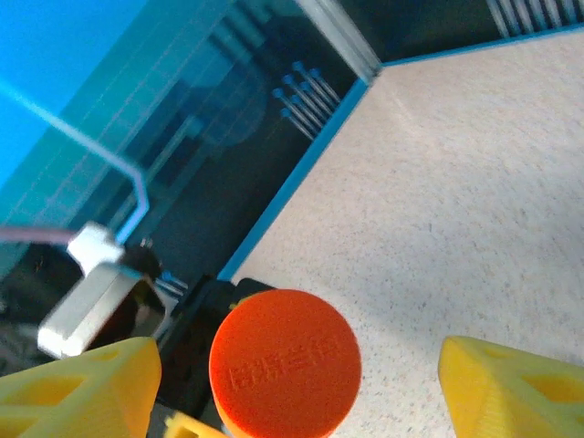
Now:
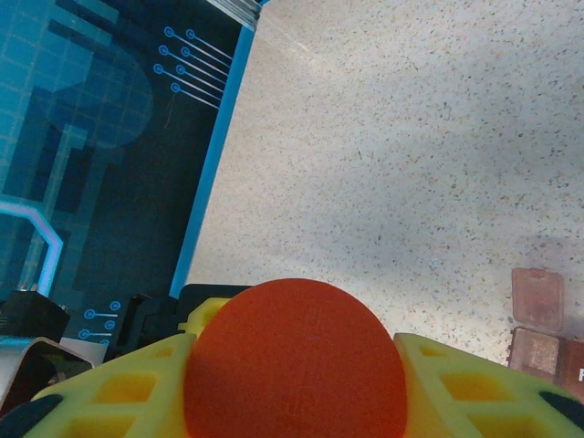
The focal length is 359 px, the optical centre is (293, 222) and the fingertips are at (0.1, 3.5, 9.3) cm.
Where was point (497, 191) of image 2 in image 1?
[547, 304]
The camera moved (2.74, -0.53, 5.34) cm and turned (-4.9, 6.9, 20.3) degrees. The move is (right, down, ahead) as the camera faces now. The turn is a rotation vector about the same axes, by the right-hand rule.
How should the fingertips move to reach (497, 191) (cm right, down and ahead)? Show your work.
Match in image 1: (547, 304)
Lens distortion: small
Without the rotation = (547, 304) rotated by (4.9, -6.9, -20.3) degrees = (493, 190)
Shift in x = 493 - 497 = -4 px, too small to triangulate
Depth: about 28.4 cm
Right of the camera: about 16.4 cm
Down from the camera: about -2.5 cm
Offset = (right, down, depth) - fingertips = (16.4, -2.5, 28.4) - (0.1, 3.5, 9.3) = (16.3, -6.0, 19.1) cm
Between the fingers? no
